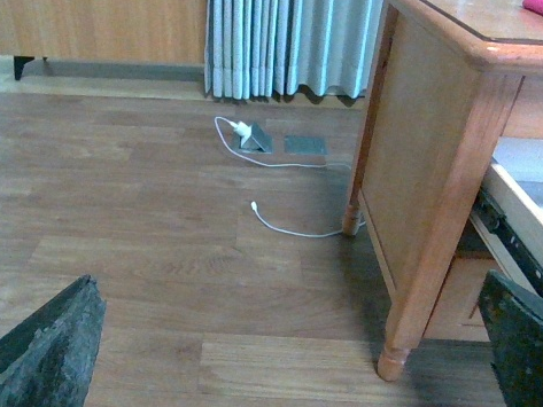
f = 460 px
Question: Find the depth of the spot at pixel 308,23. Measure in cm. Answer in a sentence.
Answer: Measured from the camera, the spot at pixel 308,23 is 154.9 cm away.

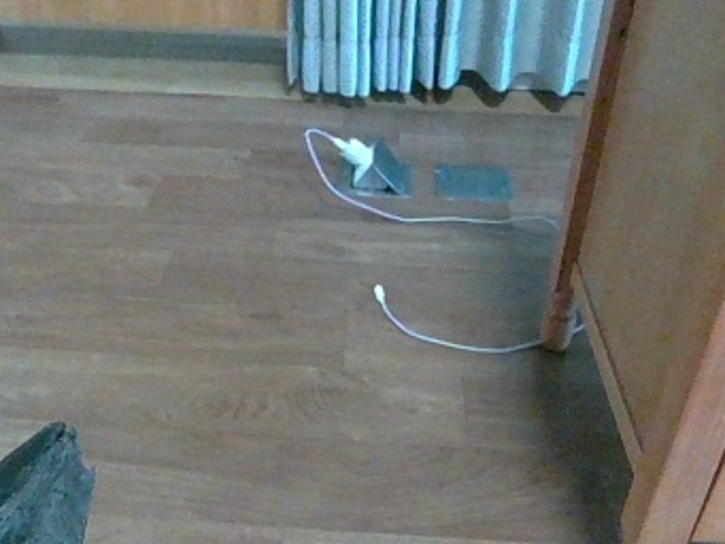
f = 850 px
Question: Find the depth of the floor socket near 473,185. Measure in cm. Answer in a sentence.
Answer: Measured from the camera, the floor socket near 473,185 is 138.2 cm away.

